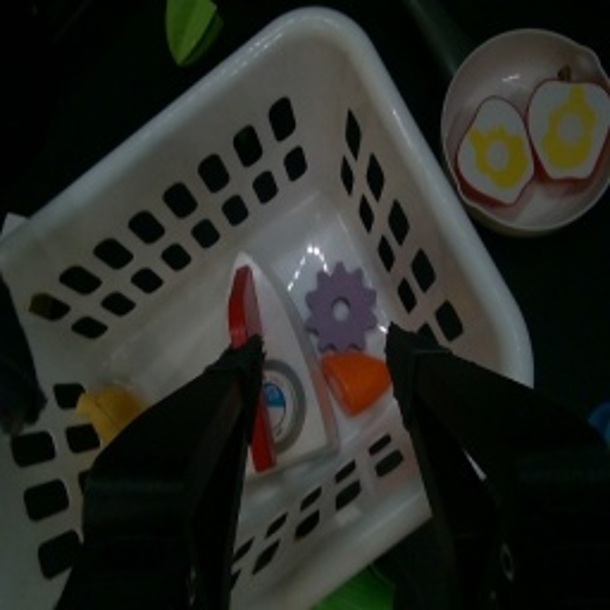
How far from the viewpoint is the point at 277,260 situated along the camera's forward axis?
31.8cm

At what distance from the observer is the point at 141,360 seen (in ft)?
1.050

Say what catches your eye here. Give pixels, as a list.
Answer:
- red-edged wedge [246,322]
- purple gear [344,303]

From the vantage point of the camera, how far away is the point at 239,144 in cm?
34.8

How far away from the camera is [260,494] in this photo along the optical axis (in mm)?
287
